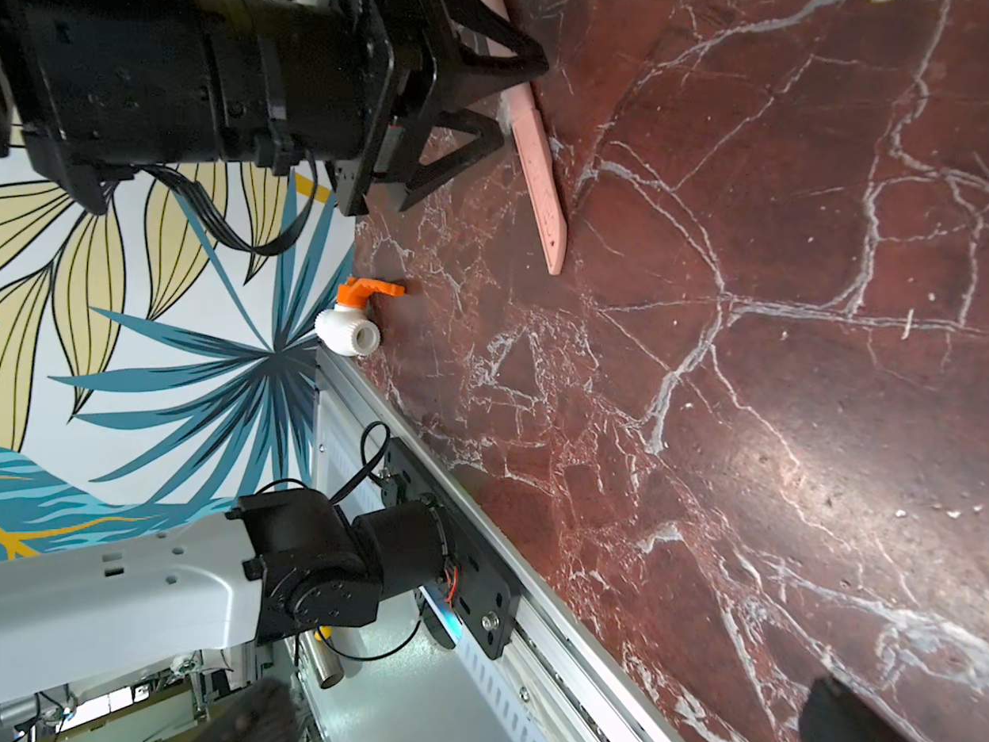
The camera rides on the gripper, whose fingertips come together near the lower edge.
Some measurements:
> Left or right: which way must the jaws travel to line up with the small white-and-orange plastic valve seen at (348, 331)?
left
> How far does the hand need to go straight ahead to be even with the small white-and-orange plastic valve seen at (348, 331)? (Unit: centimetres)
39.1
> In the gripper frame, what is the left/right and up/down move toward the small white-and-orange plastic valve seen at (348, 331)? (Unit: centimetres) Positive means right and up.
[-17.8, -7.6]
